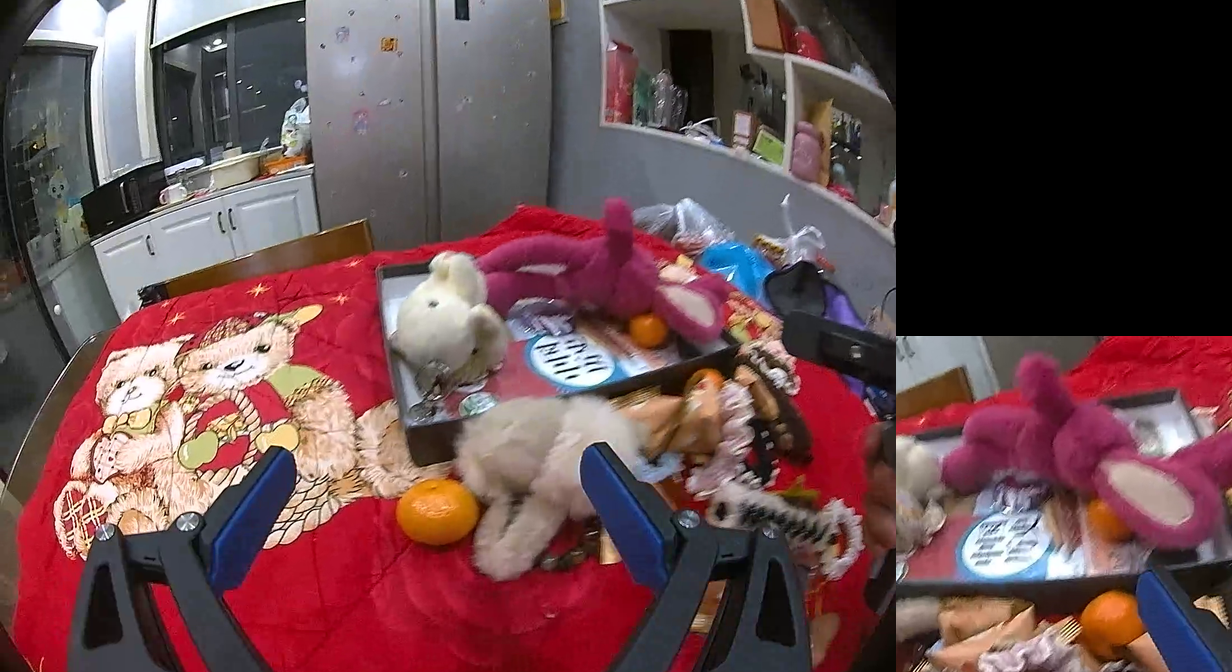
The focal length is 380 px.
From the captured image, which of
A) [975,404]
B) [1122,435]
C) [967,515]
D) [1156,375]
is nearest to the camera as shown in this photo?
[1122,435]

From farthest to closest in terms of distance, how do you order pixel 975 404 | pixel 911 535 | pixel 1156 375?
pixel 975 404, pixel 1156 375, pixel 911 535

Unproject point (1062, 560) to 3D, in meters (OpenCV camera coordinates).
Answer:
(-0.001, 0.040, 0.269)

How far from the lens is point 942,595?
0.764 ft

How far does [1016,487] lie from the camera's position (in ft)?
1.09

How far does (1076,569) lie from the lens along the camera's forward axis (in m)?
0.26

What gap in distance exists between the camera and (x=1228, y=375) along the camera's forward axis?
0.40 metres

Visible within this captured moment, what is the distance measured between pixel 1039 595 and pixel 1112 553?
0.217 ft

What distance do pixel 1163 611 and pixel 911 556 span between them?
24.9cm

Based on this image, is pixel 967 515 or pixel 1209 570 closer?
pixel 1209 570

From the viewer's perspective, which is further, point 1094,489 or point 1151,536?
point 1094,489

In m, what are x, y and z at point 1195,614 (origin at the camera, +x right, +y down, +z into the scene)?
(0.036, 0.030, 0.095)

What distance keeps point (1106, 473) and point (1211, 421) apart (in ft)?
0.58

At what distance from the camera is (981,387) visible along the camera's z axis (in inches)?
68.38

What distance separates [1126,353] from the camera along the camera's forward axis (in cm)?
49.2

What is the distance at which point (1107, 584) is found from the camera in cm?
21.0

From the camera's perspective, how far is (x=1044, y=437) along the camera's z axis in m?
0.26

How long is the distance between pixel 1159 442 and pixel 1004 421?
0.15 m

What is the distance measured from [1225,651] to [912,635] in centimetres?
20.0

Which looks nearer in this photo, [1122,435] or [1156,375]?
[1122,435]

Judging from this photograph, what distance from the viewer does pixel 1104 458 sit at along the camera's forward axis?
244 mm

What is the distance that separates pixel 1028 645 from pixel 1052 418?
150mm

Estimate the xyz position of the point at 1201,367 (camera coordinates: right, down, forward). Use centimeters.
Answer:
(17.9, -16.2, 43.1)
